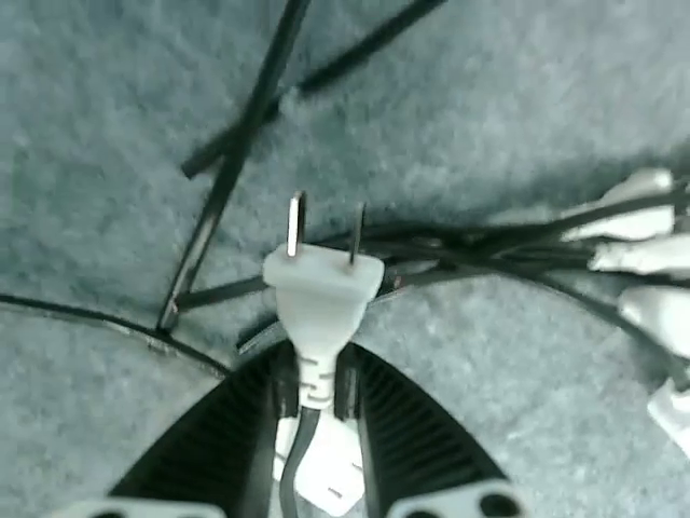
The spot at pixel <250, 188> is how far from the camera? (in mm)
Roughly 153 mm
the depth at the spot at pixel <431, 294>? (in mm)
Roughly 169 mm
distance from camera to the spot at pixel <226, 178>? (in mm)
Roughly 141 mm
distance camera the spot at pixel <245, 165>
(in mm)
Roughly 151 mm
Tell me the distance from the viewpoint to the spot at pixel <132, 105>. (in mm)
Roughly 143 mm
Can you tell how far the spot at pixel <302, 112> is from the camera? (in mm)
Roughly 150 mm
